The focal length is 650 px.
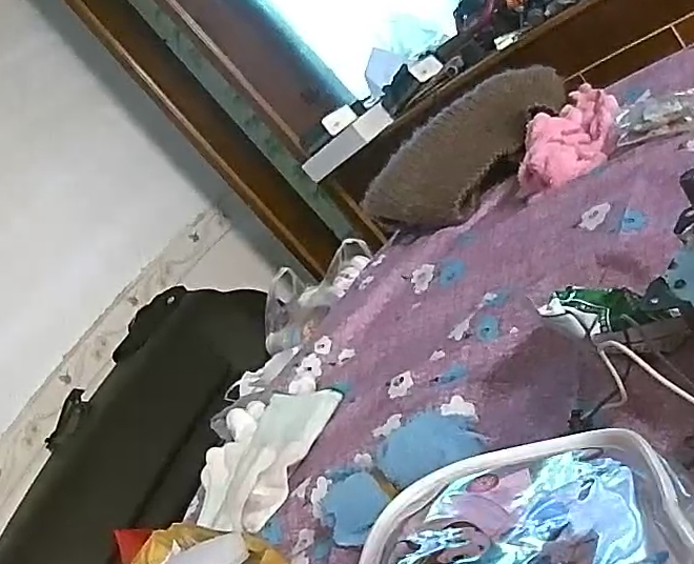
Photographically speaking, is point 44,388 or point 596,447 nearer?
point 596,447

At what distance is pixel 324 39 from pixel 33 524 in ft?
4.460

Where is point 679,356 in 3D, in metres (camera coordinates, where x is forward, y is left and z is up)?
(0.224, -0.126, -0.025)

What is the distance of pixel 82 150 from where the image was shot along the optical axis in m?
1.771

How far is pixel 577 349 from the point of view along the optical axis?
0.925 ft

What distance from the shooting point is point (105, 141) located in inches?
72.01

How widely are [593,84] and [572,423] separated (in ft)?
3.386

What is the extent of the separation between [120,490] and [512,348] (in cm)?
114.1

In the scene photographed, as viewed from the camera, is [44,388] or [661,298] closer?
[661,298]

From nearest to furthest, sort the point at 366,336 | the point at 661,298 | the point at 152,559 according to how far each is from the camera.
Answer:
1. the point at 661,298
2. the point at 152,559
3. the point at 366,336

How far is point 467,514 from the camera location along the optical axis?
4.49 inches

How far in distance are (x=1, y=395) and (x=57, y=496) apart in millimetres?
345

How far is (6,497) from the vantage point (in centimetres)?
129.2

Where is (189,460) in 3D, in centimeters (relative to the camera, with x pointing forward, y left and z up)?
(133.7, 34.9, -35.8)

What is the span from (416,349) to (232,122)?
4.891ft

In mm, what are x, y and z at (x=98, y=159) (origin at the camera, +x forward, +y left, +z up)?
(1792, 736, 385)

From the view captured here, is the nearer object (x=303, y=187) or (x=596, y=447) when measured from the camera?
(x=596, y=447)

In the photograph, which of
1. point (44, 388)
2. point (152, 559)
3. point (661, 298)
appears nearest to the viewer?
point (661, 298)

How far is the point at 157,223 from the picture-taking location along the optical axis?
183.5 cm

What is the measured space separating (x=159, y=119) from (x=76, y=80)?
311mm

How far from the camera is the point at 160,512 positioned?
1245 millimetres

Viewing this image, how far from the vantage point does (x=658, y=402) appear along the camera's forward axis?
21.1cm

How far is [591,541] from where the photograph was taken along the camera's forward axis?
3.75 inches
